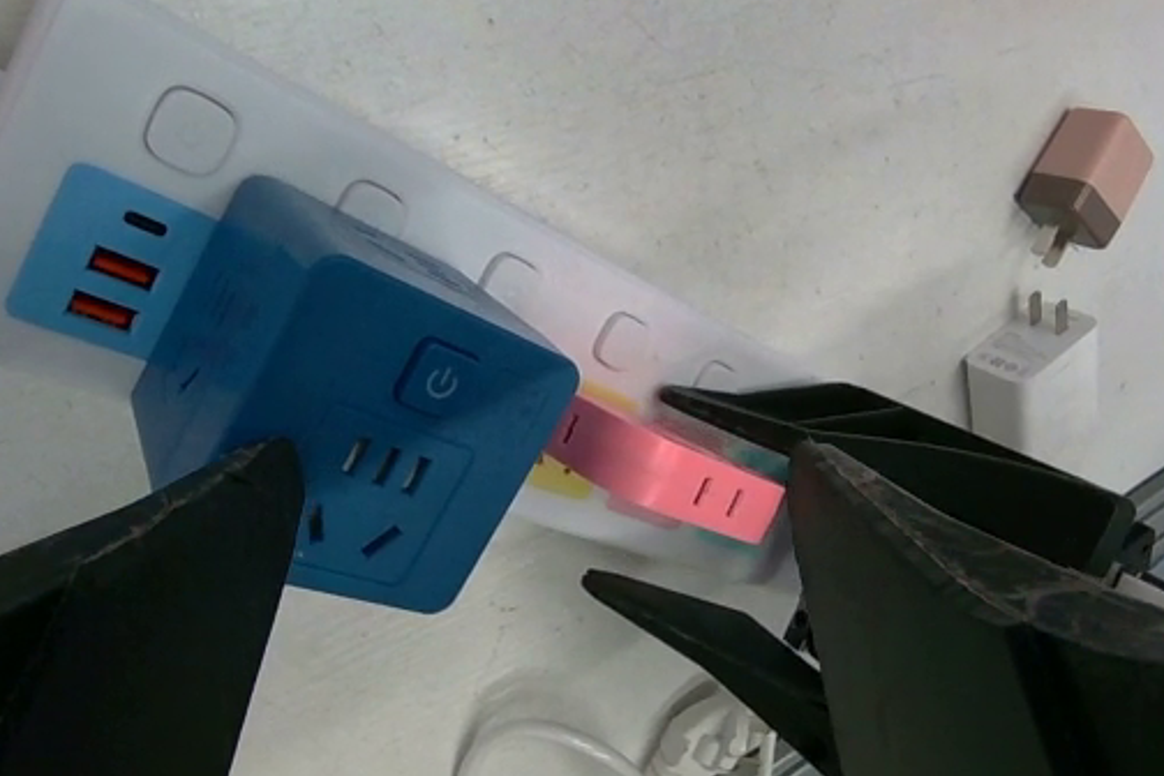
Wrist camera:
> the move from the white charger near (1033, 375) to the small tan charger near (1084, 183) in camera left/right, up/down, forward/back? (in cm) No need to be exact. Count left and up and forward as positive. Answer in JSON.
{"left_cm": -1, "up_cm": 8, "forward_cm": -2}
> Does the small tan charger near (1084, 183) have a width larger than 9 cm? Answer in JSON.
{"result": false}
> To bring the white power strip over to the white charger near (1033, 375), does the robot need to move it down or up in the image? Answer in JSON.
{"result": "down"}
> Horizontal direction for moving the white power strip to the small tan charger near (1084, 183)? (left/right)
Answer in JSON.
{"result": "right"}
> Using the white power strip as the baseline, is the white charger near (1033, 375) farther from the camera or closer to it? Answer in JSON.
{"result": "farther"}
